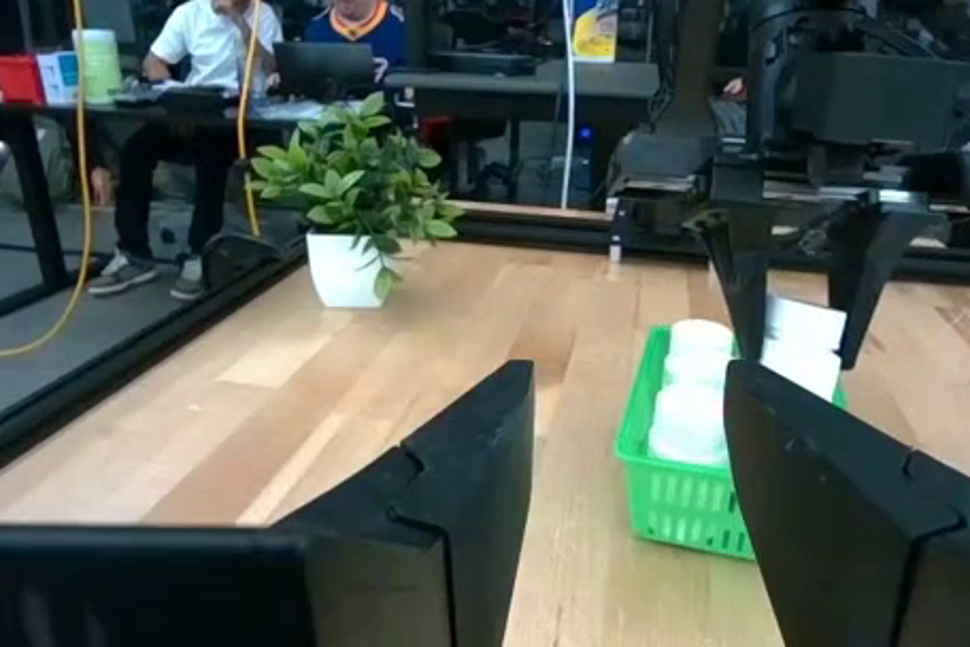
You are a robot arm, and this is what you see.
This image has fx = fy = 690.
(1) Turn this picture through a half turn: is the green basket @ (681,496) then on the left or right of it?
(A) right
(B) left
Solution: B
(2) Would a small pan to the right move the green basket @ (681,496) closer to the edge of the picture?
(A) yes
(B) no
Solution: B
